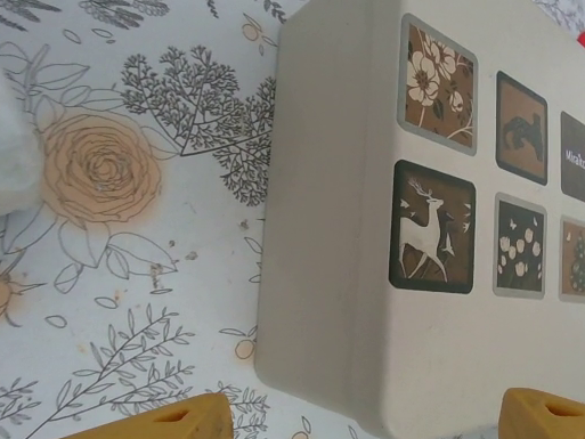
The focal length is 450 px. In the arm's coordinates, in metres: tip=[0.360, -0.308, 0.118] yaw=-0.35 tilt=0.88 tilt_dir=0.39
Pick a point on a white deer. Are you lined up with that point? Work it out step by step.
White deer: pixel (423, 237)
Where the gripper would land if it went straight down: (185, 361)
Gap right in the picture ≈ 0.042 m
Gap up in the picture ≈ 0.042 m
Picture right, in the arm's axes = (cos(yaw), sin(yaw)) = (cos(-0.35), sin(-0.35)) = (0.939, -0.343)
Picture up, in the arm's axes = (-sin(yaw), cos(yaw)) = (0.343, 0.939)
Move = gap right × picture right + gap up × picture up = 0.042 × (0.939, -0.343) + 0.042 × (0.343, 0.939) = (0.054, 0.025) m
Goal = tip + move = (0.360, -0.308) + (0.054, 0.025) = (0.414, -0.283) m
Distance to move = √(0.054² + 0.025²) = 0.060 m
Lined up (within 0.02 m)? 0.060 ≥ 0.02, so no
